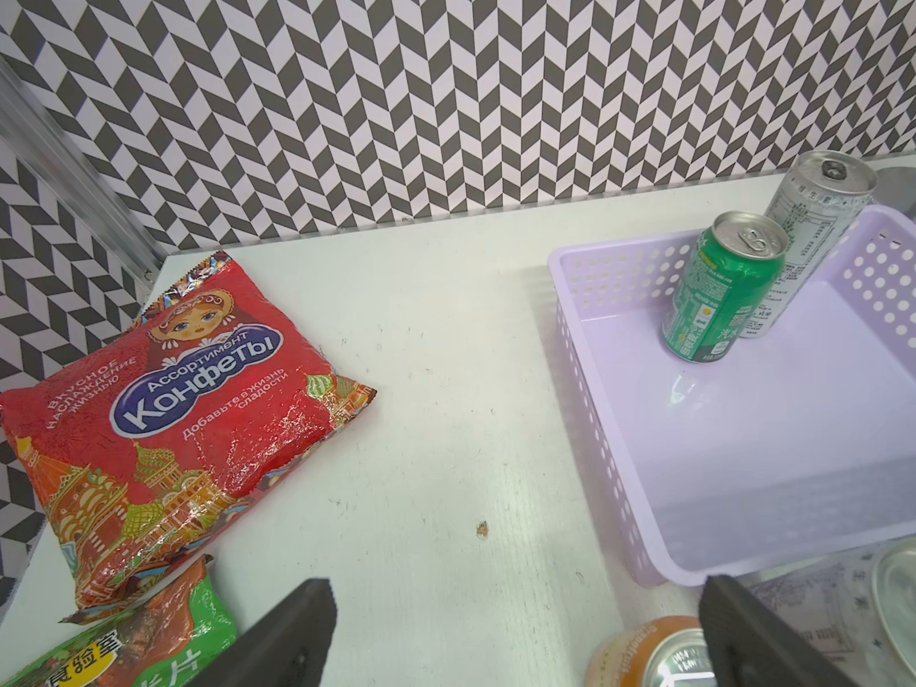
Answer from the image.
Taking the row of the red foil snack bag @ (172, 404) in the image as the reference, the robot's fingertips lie below it.
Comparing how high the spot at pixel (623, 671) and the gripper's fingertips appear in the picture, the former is lower.
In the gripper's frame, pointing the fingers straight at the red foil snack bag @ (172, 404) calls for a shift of 265 millimeters to the left and 76 millimeters down.
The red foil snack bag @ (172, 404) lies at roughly 309 millimeters from the camera.
